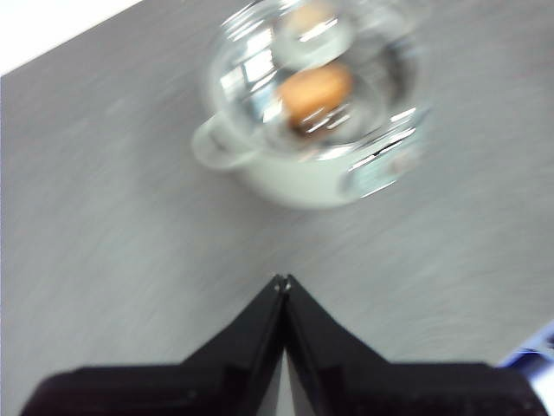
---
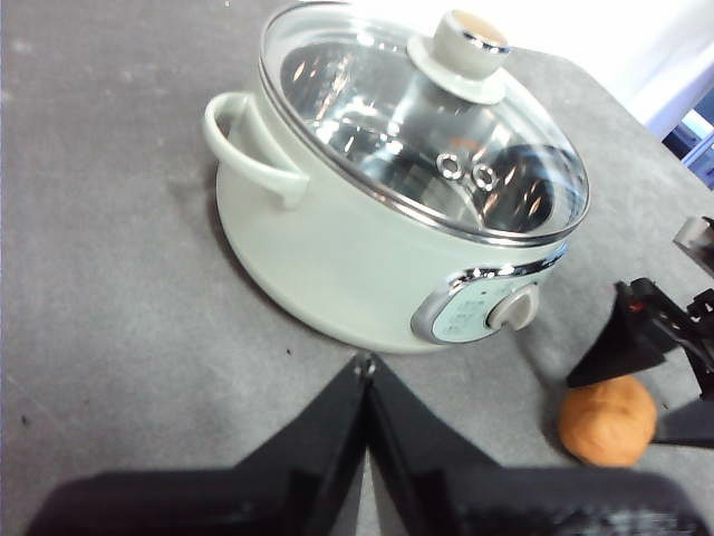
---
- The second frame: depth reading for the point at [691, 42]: 1.09 m
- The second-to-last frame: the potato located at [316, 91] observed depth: 0.45 m
